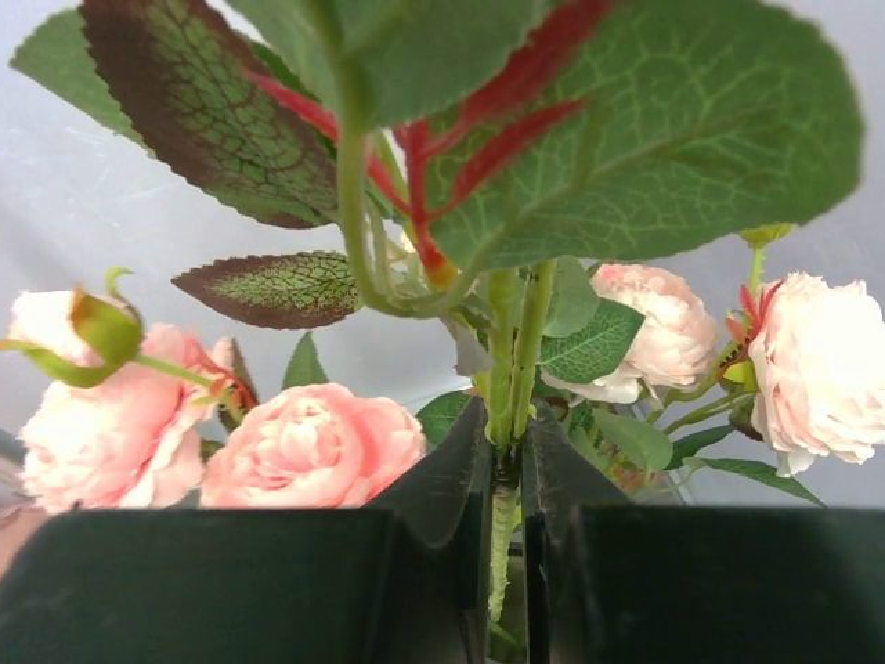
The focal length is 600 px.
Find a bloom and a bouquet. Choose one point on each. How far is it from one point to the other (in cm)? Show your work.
Bloom: at (322, 446), depth: about 19.2 cm
Bouquet: at (530, 144), depth: about 7.7 cm
Difference across the image: about 8.7 cm
Depth difference = 19.2 - 7.7 = 11.5 cm
Total distance = sqrt(difference across the image^2 + depth difference^2) = sqrt(8.7^2 + 11.5^2) = 14.4 cm
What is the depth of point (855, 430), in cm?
19.4
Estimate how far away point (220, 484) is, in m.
0.19
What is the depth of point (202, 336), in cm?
48.9
